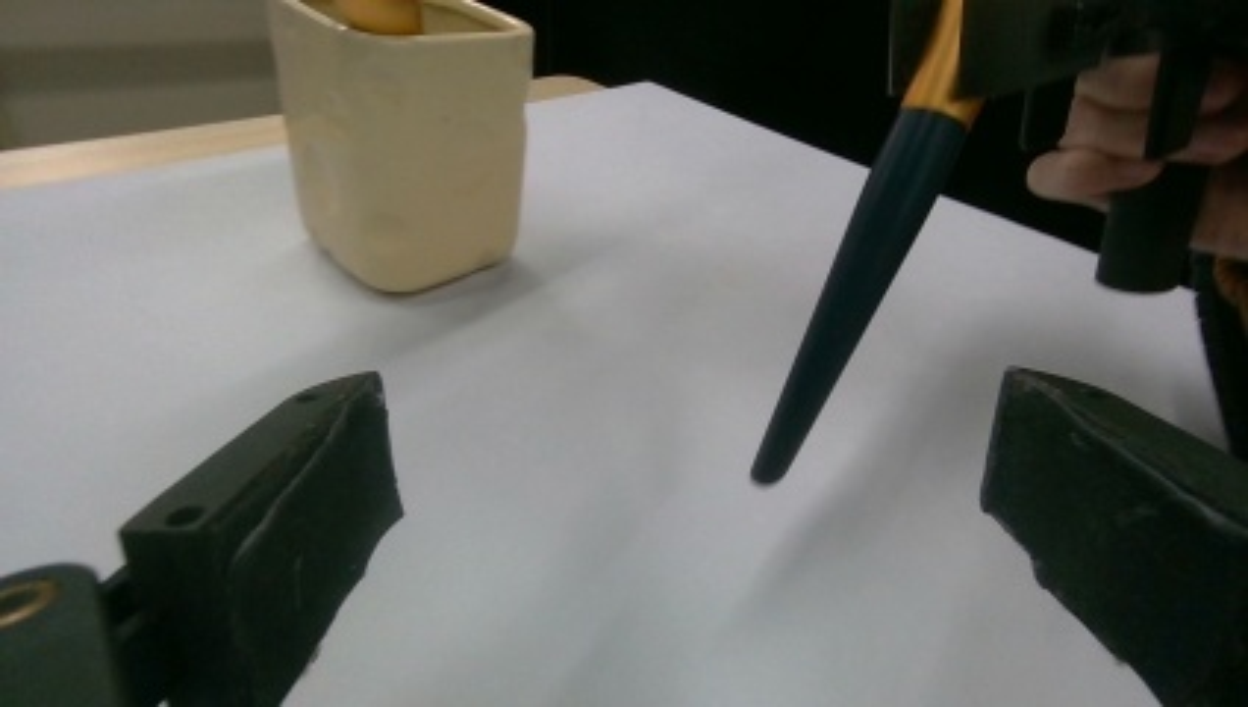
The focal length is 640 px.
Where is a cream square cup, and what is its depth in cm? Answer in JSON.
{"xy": [401, 104], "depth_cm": 22.7}
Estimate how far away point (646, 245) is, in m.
0.360
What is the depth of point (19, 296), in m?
0.243
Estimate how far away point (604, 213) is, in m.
0.382
